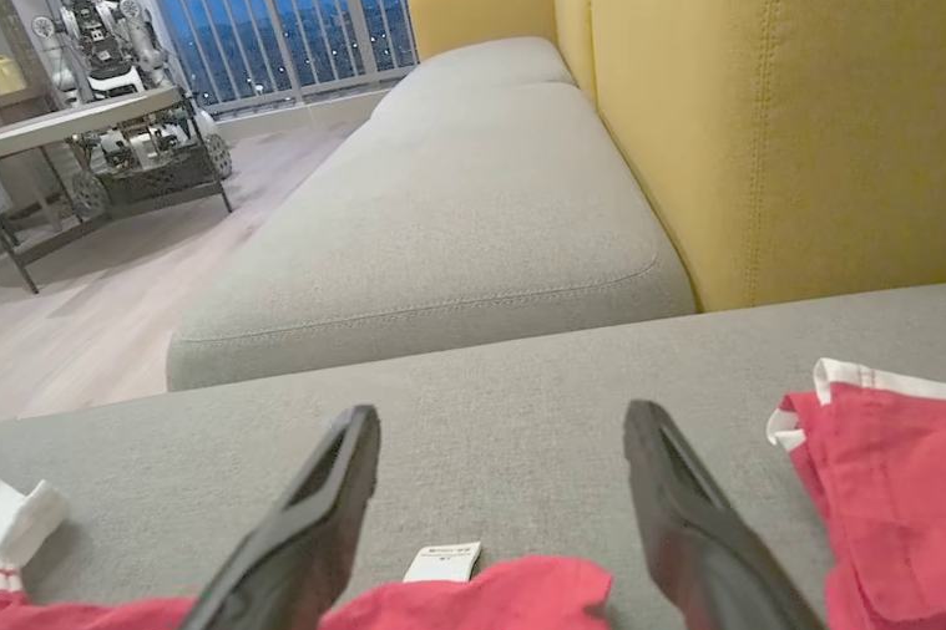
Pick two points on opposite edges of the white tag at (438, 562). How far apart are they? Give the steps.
Actual span ≈ 3.1 cm
Endpoints: (411, 562), (480, 562)
Span in the image = 480 − 411 = 69 px
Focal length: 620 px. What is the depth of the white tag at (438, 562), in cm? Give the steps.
Depth = focal length × actual span / span in the image = 620 × 3.1 / 69 = 27.9 cm
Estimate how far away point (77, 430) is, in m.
0.433
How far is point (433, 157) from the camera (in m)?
0.928
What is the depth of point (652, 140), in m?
0.732
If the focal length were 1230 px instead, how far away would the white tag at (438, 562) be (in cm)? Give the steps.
Depth = focal length × actual span / span in the image = 1230 × 3.1 / 69 = 55.3 cm
